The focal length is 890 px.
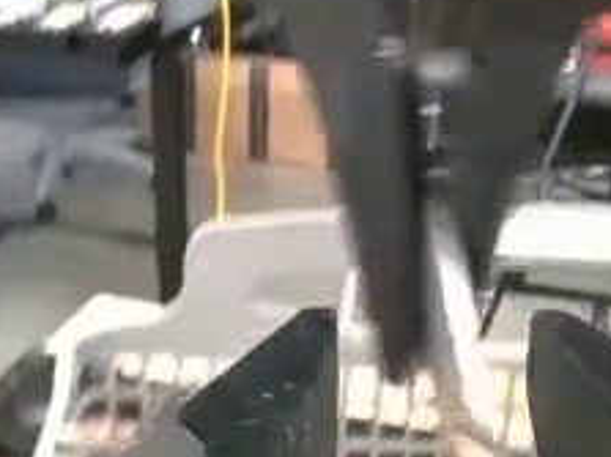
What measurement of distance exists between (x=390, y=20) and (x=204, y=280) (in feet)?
0.56

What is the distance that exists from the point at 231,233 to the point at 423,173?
0.503ft

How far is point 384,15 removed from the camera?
0.419 feet

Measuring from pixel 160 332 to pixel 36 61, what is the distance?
1.47m

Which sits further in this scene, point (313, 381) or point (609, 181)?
point (609, 181)

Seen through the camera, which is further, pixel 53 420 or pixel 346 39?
pixel 53 420

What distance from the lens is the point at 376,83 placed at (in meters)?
0.13

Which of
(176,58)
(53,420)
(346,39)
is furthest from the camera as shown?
(176,58)

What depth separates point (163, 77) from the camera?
195.5 centimetres

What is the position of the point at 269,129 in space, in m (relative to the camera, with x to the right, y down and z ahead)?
(-0.118, -0.332, 2.972)

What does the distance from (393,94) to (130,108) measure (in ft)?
9.69

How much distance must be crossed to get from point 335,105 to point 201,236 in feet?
0.51

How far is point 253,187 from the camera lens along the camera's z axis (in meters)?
2.84

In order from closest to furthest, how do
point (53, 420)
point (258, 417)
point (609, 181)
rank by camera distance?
point (258, 417) → point (53, 420) → point (609, 181)

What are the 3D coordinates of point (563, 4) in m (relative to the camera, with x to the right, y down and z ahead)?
(0.036, -0.031, 0.122)

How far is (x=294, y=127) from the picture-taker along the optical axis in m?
2.95

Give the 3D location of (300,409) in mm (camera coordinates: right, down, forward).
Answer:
(0, 16, 78)

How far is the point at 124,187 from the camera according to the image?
2872 millimetres

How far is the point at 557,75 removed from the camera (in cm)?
12.6

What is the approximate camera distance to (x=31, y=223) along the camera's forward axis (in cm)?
261.4

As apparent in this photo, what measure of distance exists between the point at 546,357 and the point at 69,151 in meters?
2.98

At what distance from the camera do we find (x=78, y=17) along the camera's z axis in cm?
168.8
